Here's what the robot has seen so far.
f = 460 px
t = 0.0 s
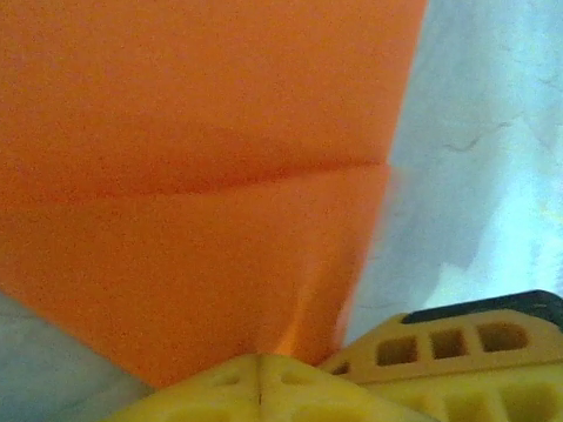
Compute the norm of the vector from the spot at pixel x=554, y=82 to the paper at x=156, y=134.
Straight line: 0.198 meters.
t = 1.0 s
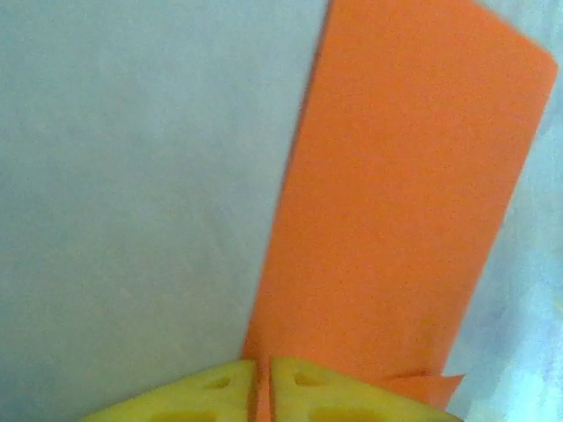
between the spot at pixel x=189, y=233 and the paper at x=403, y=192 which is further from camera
The paper at x=403, y=192 is the farther one.
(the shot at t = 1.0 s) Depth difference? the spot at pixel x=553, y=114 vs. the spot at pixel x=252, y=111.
That's about 0.103 meters.
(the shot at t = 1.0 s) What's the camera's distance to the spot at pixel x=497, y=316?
Looks like 0.203 meters.
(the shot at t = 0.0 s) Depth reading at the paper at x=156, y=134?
Close to 0.065 meters.
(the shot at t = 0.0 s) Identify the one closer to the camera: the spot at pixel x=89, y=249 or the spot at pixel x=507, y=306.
the spot at pixel x=89, y=249
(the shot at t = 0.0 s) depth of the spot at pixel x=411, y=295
I'd estimate 0.155 meters.
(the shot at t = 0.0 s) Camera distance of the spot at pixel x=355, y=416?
Around 0.071 meters.
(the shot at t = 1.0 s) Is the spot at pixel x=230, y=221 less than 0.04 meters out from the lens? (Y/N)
N
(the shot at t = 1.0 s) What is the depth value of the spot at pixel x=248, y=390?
Roughly 0.074 meters from the viewpoint.
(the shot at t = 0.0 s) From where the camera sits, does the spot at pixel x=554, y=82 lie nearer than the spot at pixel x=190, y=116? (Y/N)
N
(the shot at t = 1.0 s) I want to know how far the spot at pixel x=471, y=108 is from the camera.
Looks like 0.128 meters.
